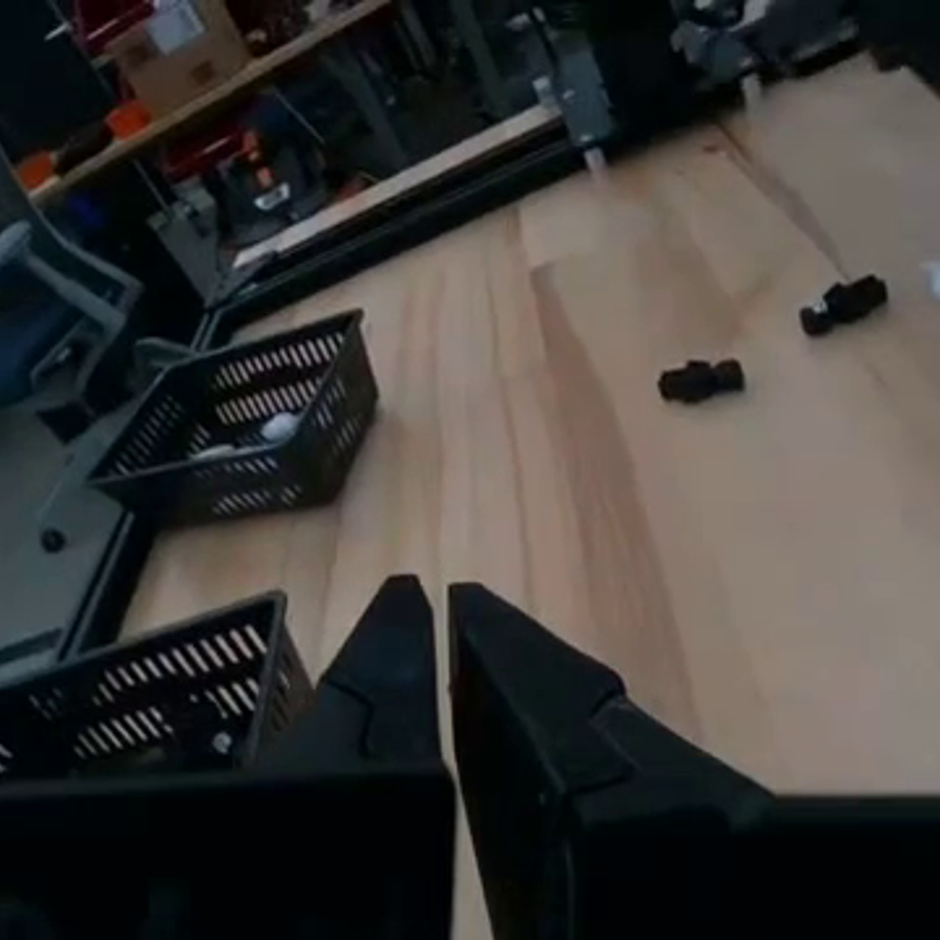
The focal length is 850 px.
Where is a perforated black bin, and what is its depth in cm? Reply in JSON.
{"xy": [204, 419], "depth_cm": 55.0}
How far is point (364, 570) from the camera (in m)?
0.39
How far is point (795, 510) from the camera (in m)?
0.30
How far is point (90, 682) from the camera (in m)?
0.34
